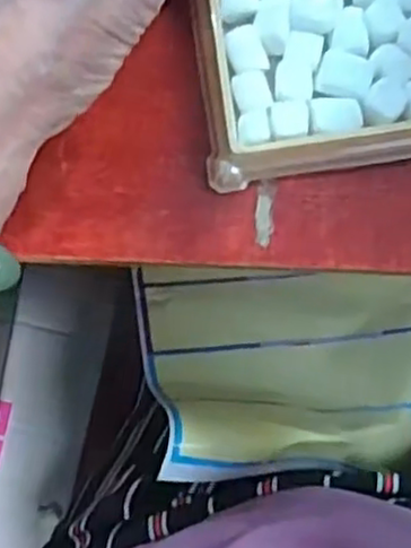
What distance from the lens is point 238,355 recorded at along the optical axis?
0.393m

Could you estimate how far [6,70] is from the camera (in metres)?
0.170

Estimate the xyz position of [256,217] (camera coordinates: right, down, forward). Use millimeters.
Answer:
(16, -17, 240)

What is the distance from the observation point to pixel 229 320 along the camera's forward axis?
0.403m

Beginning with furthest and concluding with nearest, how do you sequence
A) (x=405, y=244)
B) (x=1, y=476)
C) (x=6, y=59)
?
(x=1, y=476), (x=405, y=244), (x=6, y=59)

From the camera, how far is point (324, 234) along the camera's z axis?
0.778 feet

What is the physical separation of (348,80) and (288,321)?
191 mm

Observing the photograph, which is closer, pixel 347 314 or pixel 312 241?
pixel 312 241

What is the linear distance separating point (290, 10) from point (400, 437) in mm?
228

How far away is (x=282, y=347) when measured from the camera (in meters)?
0.397

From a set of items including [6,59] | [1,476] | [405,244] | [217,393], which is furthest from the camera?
[1,476]

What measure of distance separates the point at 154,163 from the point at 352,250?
6.6 cm

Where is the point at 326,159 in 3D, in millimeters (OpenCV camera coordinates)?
(36, -34, 237)

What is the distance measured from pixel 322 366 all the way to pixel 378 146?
17.6 cm

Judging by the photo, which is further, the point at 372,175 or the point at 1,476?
the point at 1,476

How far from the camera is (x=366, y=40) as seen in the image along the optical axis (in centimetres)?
23.4

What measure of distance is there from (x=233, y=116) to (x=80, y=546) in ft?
0.848

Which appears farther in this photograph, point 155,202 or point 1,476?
point 1,476

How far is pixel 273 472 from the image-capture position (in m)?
0.369

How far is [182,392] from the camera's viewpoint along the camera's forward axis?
375 millimetres

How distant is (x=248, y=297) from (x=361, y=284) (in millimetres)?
59

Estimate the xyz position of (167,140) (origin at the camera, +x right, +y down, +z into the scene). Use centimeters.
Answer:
(-1.2, -4.1, 24.5)

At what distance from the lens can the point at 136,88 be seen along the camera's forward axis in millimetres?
246
